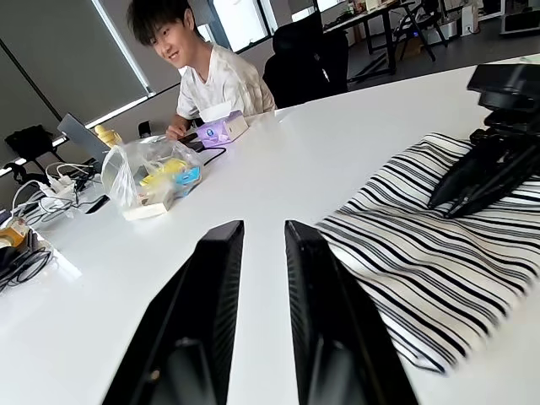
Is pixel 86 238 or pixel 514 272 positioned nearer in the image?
pixel 514 272

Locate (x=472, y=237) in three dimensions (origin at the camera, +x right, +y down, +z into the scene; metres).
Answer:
(0.157, 0.016, 0.199)

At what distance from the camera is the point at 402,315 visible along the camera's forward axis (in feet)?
0.564

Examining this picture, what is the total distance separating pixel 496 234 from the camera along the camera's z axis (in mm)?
194

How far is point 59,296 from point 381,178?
0.515 metres

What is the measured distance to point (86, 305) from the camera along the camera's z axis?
1.170 feet

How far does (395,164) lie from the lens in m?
0.298

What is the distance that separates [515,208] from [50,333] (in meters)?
0.533

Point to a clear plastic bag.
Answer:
[151,174]

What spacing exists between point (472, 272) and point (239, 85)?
3.176ft

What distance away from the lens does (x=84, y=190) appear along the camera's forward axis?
1.088 metres

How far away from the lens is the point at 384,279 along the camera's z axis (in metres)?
0.198

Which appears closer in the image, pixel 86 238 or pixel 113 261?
pixel 113 261

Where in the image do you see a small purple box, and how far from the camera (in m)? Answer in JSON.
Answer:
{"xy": [220, 128], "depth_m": 0.754}

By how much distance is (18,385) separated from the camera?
0.914 feet

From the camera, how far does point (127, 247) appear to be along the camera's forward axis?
460 mm

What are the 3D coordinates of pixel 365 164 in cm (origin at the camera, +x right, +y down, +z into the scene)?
(13.4, -7.5, 36.5)

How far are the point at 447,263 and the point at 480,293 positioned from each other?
1.13 inches

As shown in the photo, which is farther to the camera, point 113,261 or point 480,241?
point 113,261
